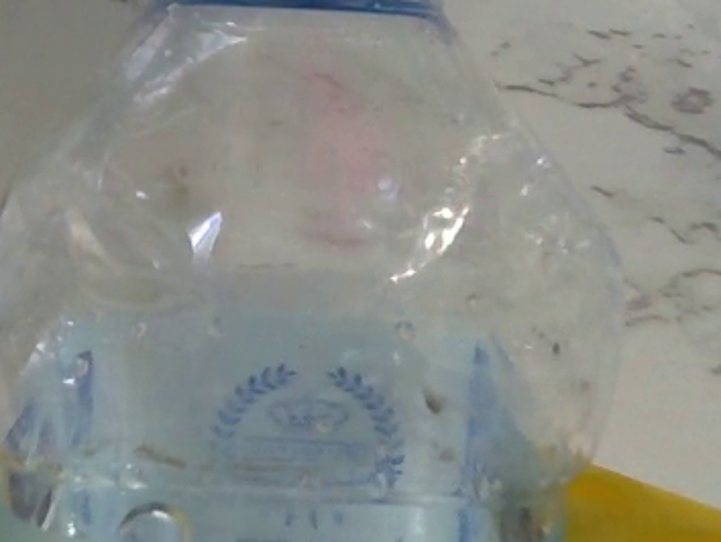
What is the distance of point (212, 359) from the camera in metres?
0.06

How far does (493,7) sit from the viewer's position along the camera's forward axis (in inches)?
4.59

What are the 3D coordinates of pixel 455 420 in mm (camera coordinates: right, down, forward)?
(8, 12, 67)

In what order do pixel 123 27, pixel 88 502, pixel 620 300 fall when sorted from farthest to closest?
pixel 620 300
pixel 123 27
pixel 88 502

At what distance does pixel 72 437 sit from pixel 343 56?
42 mm

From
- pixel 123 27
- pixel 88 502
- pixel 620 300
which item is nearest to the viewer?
pixel 88 502

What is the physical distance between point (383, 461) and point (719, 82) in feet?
0.30

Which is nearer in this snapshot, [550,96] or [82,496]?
[82,496]

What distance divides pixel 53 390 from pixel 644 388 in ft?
0.34

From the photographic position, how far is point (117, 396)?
2.34 inches

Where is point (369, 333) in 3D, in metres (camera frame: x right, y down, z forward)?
(0.001, 0.005, 0.066)

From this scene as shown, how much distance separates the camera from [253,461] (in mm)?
60

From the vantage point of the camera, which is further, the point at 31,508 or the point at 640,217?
the point at 640,217

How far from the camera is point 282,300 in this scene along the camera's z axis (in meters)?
0.06

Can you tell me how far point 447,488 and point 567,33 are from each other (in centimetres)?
7.9

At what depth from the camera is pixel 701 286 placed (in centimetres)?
13.2

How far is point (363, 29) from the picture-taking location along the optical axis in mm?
77

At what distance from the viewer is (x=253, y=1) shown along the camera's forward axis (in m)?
0.07

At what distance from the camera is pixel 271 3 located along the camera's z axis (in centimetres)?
7.5

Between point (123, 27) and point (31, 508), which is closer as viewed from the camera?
point (31, 508)

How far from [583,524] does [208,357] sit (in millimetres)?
39

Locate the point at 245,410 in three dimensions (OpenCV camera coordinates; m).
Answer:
(-0.009, 0.011, 0.061)
